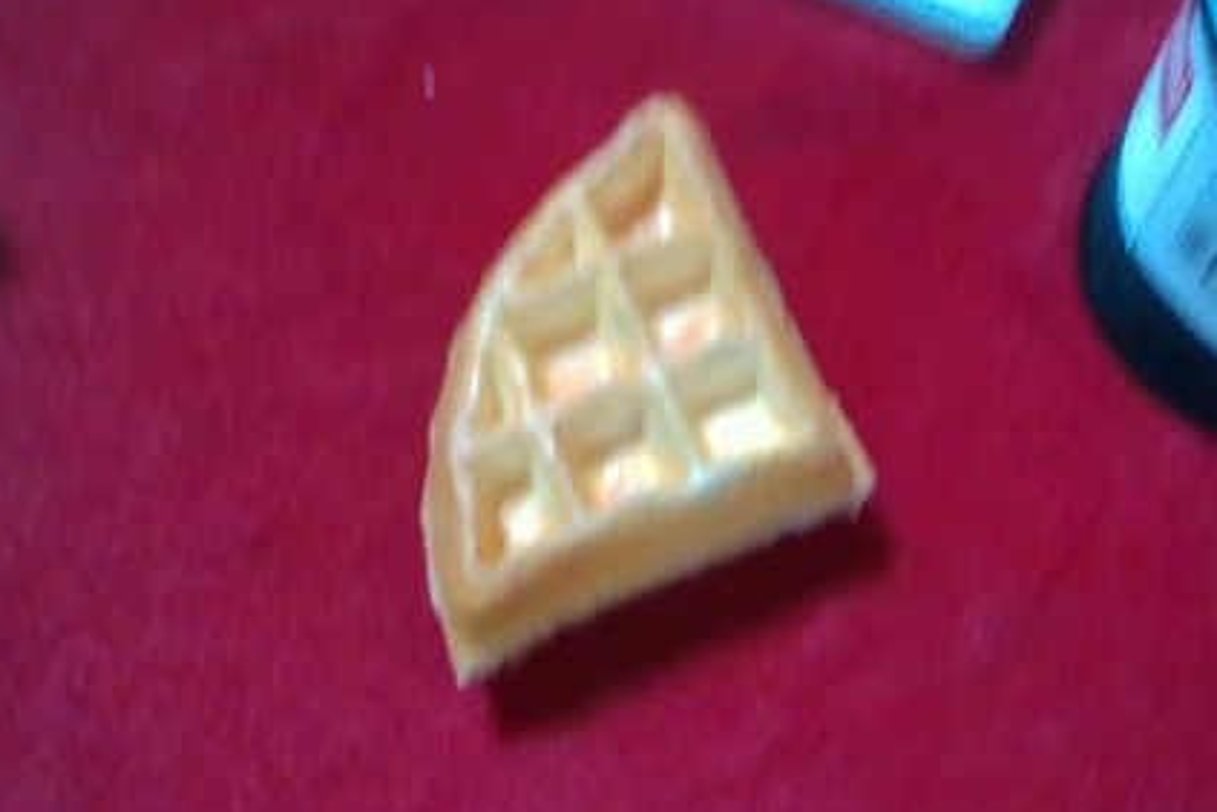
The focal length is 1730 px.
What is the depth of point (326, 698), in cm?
32.9
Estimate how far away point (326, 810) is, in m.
0.32
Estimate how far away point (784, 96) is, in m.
0.36
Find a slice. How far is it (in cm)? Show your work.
Pixel: (637, 427)
Edge pixels: (429, 447), (777, 294)
Size in the image = √((777 - 429)² + (447 - 294)²) = 380 px
Physical size ≈ 7.0 cm
Distance = focal length × physical size / size in the image = 1730 × 7.0 / 380 = 31.9 cm
